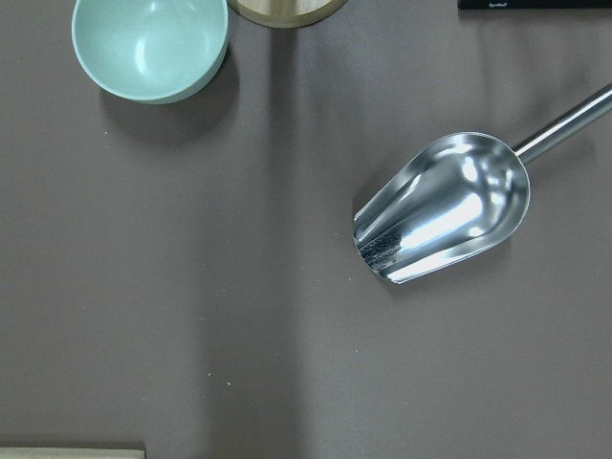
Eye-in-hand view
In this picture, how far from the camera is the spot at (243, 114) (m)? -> About 0.418 m
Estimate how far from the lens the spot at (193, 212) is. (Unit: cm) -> About 41.3 cm
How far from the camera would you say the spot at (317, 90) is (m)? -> About 0.416 m
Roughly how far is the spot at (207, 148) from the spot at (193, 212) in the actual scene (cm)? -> About 6.2 cm
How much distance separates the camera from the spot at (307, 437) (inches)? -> About 15.3 in
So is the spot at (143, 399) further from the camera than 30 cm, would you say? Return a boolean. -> True
